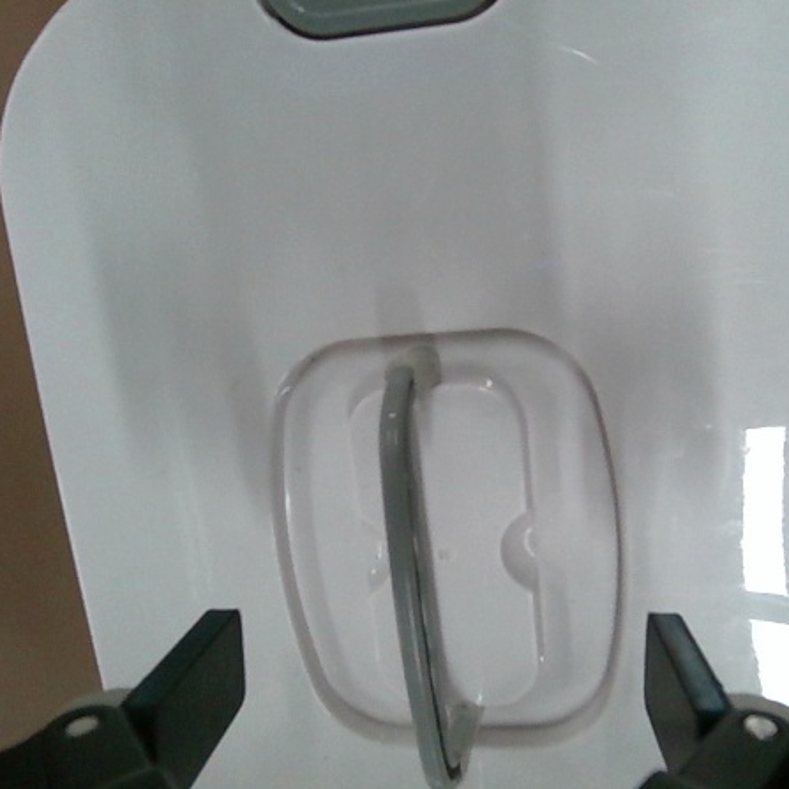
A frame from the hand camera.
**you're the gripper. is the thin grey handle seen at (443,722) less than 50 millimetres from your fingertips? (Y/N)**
Y

